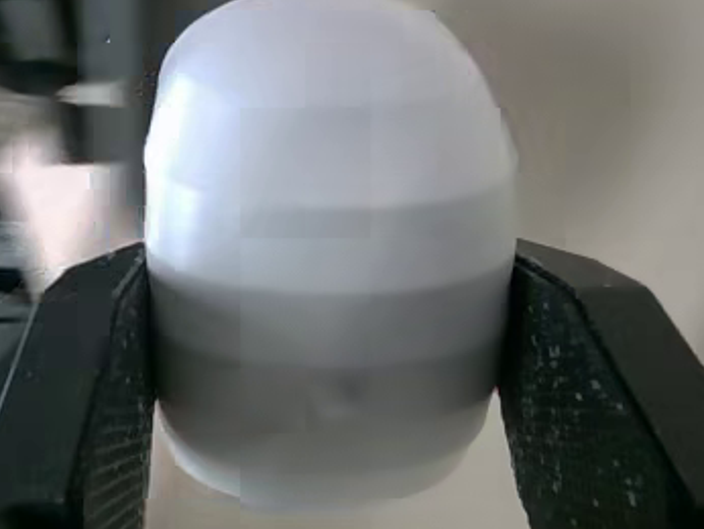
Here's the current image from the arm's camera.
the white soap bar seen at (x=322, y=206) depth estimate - 7.8 centimetres.
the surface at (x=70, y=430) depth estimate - 6.0 centimetres.
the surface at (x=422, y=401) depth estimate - 8.7 centimetres.
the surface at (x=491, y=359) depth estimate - 9.1 centimetres.
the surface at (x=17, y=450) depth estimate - 6.0 centimetres.
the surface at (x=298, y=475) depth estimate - 9.0 centimetres.
